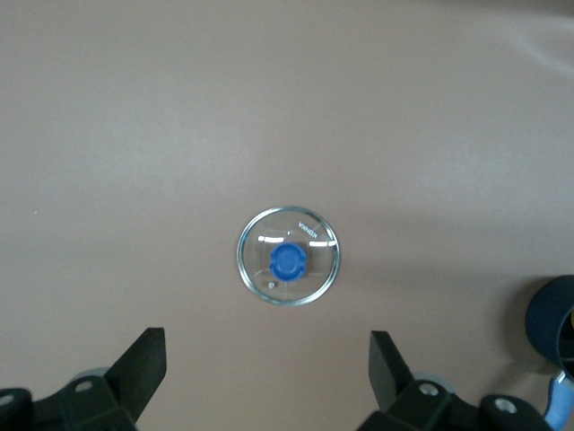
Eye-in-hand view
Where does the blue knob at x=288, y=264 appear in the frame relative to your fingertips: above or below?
above

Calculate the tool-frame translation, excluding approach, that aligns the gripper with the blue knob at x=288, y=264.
right: 0.7 centimetres; down: 4.0 centimetres

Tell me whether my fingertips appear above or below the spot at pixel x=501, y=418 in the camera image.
above

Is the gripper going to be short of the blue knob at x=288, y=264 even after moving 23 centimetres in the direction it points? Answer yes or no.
yes

